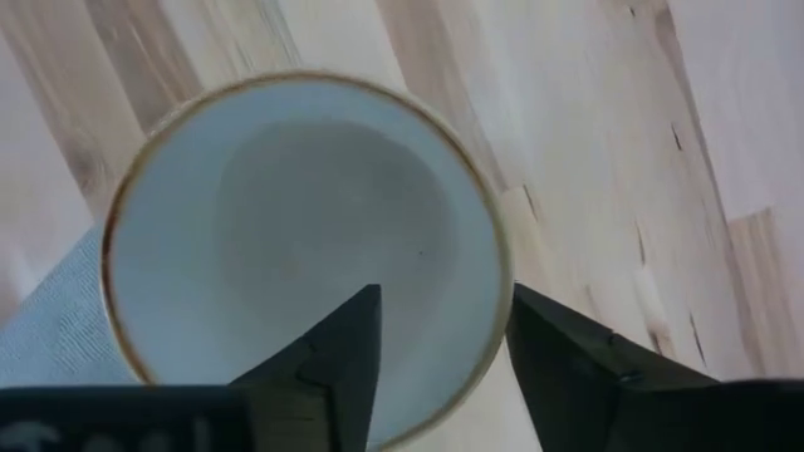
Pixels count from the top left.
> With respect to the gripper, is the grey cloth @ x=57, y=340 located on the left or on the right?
left
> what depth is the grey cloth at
20.3 centimetres
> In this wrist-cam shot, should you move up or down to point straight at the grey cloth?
down
